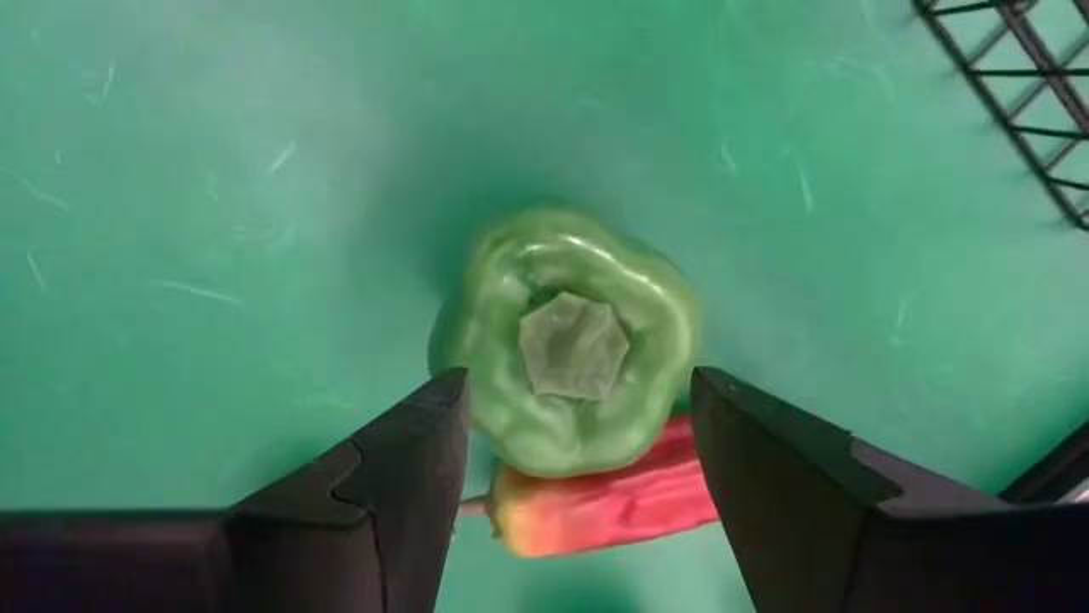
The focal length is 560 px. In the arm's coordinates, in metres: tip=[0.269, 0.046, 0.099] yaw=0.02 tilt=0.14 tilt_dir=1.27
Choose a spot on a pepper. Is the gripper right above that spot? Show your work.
Pepper: pixel (575, 332)
Spot straight below the gripper: (575, 343)
Gap right in the picture ≈ 0.000 m
Gap up in the picture ≈ 0.003 m
Picture right, in the arm's axes = (cos(yaw), sin(yaw)) = (cos(0.02), sin(0.02)) = (1.000, 0.020)
Picture up, in the arm's axes = (-sin(yaw), cos(yaw)) = (-0.020, 1.000)
Move = gap right × picture right + gap up × picture up = 0.000 × (1.000, 0.020) + 0.003 × (-0.020, 1.000) = (0.000, 0.003) m
New position = tip + move = (0.269, 0.046) + (0.000, 0.003) = (0.269, 0.049) m
Distance to move = √(0.000² + 0.003²) = 0.003 m
Lined up (within 0.02 m)? 0.003 < 0.02, so yes
